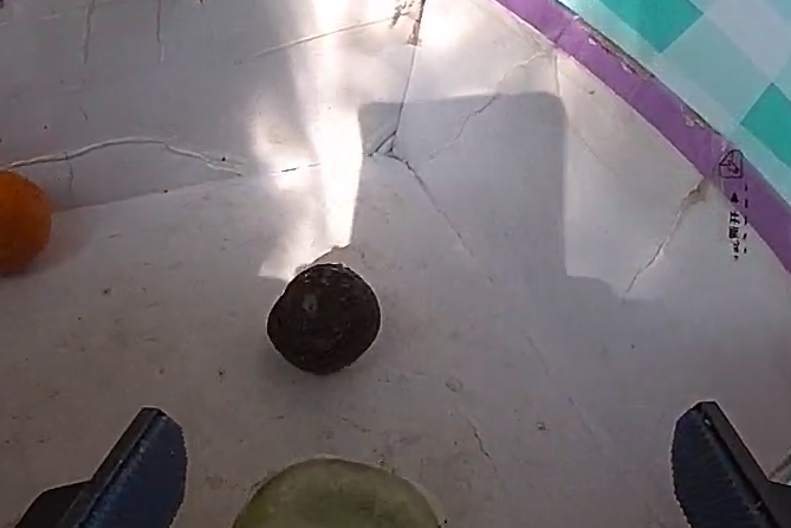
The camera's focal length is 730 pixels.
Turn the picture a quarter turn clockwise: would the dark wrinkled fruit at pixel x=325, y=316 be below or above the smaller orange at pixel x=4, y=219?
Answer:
Below
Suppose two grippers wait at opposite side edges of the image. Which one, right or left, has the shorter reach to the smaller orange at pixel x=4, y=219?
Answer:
Left
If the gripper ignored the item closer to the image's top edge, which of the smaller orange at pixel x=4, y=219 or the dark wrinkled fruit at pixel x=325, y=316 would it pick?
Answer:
The dark wrinkled fruit
